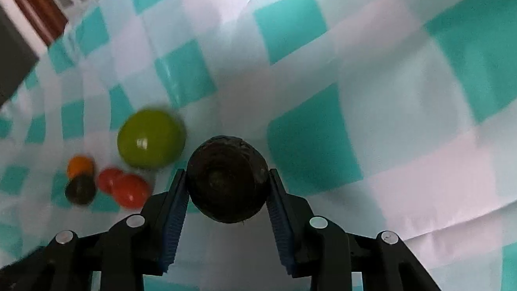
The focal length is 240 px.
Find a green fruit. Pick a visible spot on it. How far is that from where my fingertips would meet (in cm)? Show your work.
Where the fingertips would meet: at (227, 183), depth ≈ 12.9 cm
Green fruit: at (151, 145), depth ≈ 19.9 cm
Forward = object depth − fingertip depth = 19.9 − 12.9 = 7.0 cm
Right of the fingertips ≈ -6.4 cm
Down from the fingertips ≈ -1.2 cm
Total distance = √(forward² + right² + down²) = √(7.0² + (-6.4)² + (-1.2)²) = 9.6 cm
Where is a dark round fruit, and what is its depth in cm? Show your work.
Pixel: (227, 178)
Edges: (186, 181), (269, 178)
Size in pixels = √((269 − 186)² + (181 − 178)²) = 83 px
Physical size ≈ 3.8 cm
Distance from the camera = focal length × physical size ÷ size in pixels = 240 × 3.8 ÷ 83 = 11.0 cm
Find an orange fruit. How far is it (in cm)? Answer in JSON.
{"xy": [81, 165], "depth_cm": 26.6}
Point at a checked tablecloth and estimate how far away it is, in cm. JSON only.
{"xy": [402, 92], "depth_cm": 8.7}
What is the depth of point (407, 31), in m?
0.097
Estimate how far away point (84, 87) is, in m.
0.317
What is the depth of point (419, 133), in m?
0.078
